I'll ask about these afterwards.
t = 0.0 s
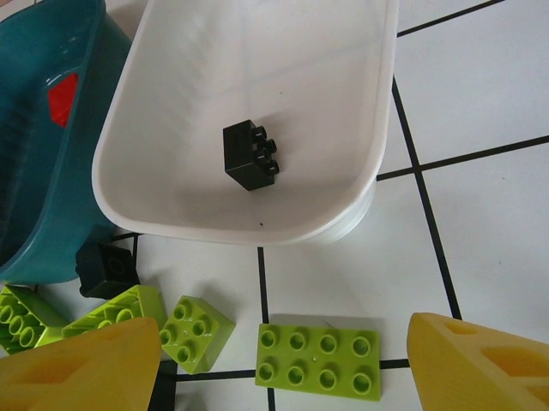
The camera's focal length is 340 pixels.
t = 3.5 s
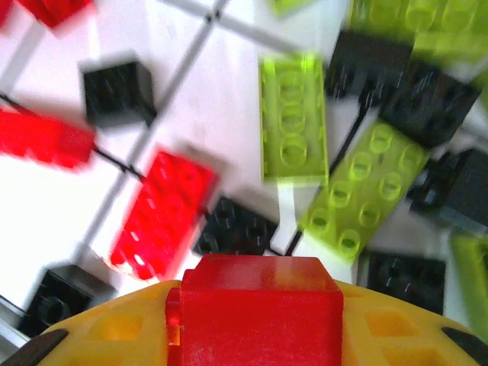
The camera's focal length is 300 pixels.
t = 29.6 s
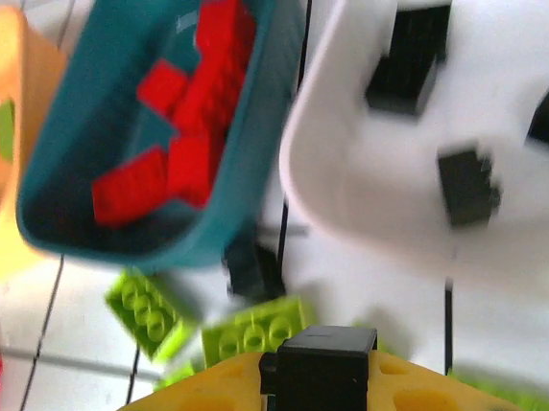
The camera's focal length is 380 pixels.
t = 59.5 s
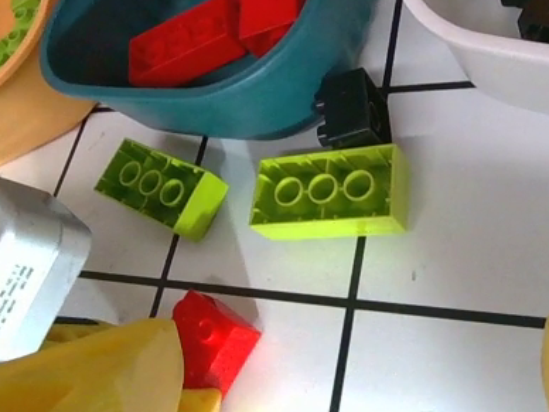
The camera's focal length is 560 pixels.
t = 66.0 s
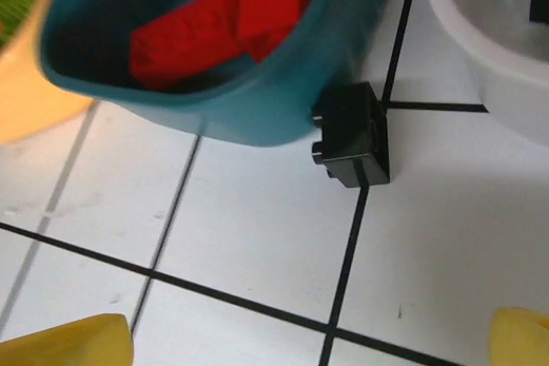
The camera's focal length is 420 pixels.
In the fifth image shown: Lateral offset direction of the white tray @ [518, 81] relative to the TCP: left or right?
Right, no doubt.

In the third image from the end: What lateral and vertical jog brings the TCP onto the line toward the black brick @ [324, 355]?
Adjust 2 mm right and 17 mm up.

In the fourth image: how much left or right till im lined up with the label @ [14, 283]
My estimate is 89 mm left.

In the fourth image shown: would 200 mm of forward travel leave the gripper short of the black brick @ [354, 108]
No.

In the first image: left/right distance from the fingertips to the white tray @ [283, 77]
Best guess: 4 mm right.

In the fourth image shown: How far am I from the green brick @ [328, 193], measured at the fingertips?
About 144 mm.

